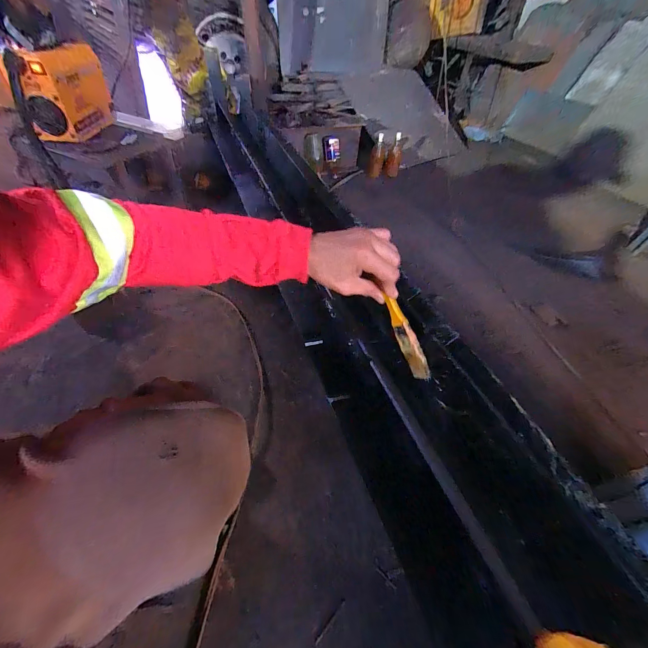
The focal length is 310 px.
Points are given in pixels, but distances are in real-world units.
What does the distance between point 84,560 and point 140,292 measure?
763 millimetres

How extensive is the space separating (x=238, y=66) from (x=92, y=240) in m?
1.845

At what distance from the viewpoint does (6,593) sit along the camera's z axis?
198mm

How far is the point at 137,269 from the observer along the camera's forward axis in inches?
13.91

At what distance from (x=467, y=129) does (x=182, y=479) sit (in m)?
2.332

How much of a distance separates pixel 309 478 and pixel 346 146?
1.376 meters

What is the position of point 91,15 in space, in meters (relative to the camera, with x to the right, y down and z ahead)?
(-1.001, -1.332, 1.330)

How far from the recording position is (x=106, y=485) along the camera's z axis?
17.9 cm

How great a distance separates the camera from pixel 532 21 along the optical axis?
1880 millimetres

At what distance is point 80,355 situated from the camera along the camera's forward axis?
724 mm

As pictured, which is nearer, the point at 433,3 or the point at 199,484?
the point at 199,484

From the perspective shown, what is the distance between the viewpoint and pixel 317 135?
134.7 cm

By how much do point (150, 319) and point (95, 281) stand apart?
1.794 feet

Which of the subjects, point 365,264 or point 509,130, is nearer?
point 365,264

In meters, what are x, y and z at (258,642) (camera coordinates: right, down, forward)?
(-0.092, 0.443, 0.429)

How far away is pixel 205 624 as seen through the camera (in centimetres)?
43.9

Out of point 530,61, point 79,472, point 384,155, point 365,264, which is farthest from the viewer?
point 530,61

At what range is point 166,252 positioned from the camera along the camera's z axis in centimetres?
35.1

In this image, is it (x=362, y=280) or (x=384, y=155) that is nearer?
(x=362, y=280)

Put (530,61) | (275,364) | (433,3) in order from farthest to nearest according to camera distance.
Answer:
(530,61) → (433,3) → (275,364)

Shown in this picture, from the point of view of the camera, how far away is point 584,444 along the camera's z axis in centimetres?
65.4

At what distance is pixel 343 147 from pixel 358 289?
1262 mm

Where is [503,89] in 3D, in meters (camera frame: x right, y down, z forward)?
(1.165, -1.526, 2.005)
